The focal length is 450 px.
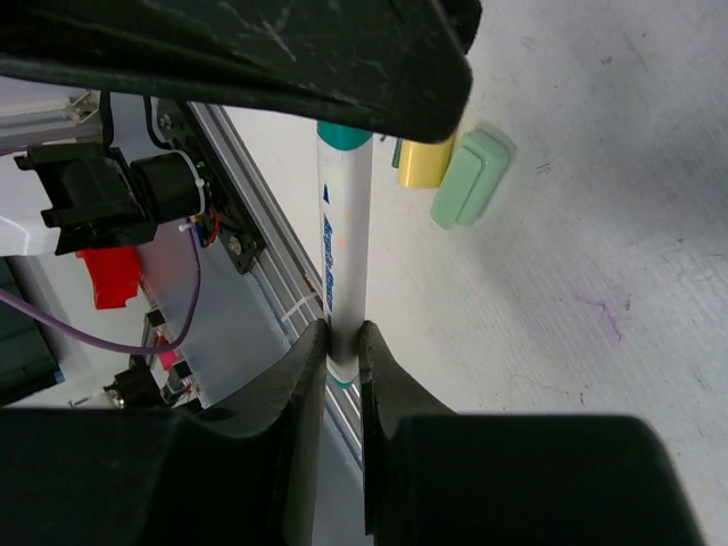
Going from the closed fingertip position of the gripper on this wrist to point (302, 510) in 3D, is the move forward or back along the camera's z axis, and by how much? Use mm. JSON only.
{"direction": "back", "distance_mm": 65}

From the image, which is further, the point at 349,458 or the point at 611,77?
the point at 349,458

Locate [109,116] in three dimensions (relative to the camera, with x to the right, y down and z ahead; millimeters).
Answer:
(-228, -146, 396)

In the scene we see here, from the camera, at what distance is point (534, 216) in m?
0.199

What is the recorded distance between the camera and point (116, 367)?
6.998ft

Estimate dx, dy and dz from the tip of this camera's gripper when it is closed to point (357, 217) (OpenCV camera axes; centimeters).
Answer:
(0.5, -3.2, -3.5)

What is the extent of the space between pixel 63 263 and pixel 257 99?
7.973ft

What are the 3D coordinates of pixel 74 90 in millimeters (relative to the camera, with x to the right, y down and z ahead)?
(-427, -279, 648)

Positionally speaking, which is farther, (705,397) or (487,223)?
(487,223)

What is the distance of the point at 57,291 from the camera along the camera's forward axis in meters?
2.059

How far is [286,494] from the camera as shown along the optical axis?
2.61 inches

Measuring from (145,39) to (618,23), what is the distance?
154 mm

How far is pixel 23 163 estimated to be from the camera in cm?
32.6

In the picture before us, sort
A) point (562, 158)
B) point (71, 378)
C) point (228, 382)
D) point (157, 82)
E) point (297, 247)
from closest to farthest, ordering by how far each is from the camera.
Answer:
point (157, 82) → point (562, 158) → point (297, 247) → point (228, 382) → point (71, 378)

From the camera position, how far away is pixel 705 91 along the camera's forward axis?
140 millimetres

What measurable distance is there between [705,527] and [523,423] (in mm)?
229

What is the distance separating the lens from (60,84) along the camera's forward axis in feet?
0.211

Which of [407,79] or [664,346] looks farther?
[664,346]

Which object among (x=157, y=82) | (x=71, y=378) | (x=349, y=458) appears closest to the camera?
(x=157, y=82)

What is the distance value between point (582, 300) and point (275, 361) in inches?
14.33

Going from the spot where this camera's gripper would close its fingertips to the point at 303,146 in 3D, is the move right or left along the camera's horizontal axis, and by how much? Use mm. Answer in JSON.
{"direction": "left", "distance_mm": 36}

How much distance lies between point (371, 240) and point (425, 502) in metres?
0.264

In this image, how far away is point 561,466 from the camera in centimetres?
3.2

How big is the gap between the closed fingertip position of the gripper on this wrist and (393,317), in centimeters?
15.7

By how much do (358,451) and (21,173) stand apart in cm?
35.7

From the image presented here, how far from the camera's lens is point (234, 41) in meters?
0.066

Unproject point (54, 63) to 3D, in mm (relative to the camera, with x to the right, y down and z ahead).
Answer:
(-44, -31, 62)
